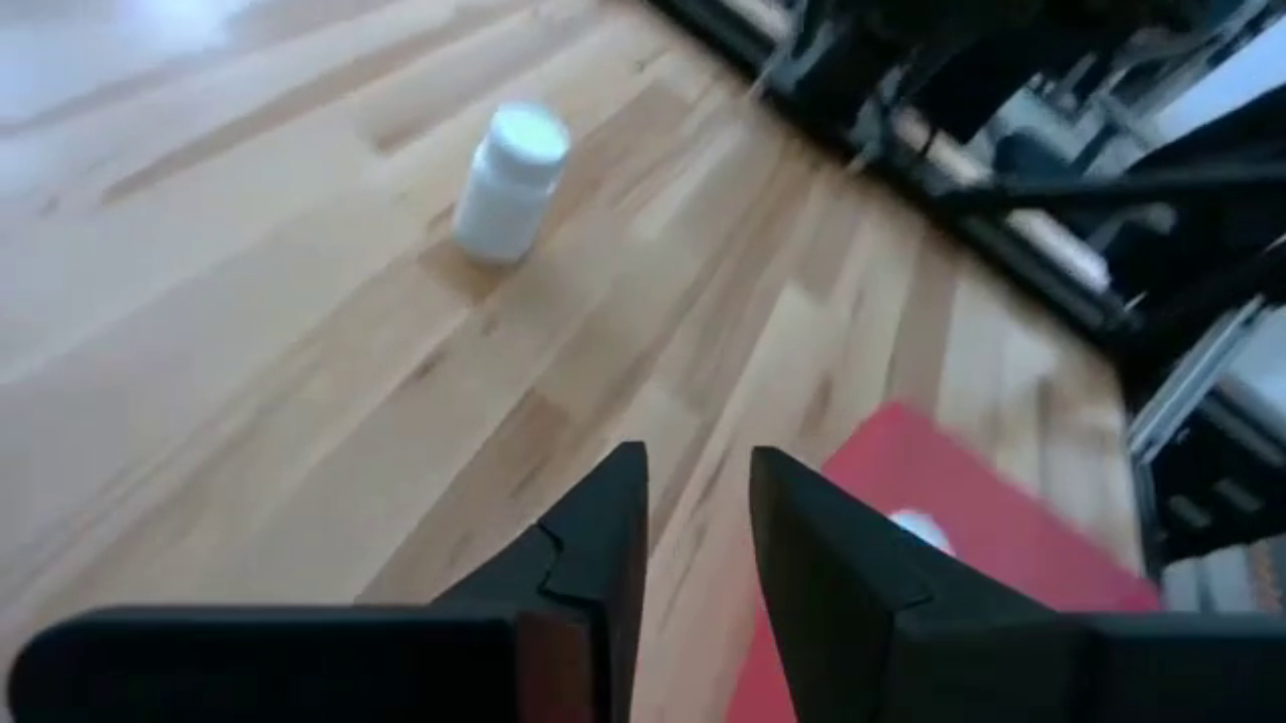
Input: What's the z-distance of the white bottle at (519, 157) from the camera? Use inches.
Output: 11.0 in
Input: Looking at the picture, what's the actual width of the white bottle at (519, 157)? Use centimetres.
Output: 3.8 cm
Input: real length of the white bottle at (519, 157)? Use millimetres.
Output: 80 mm
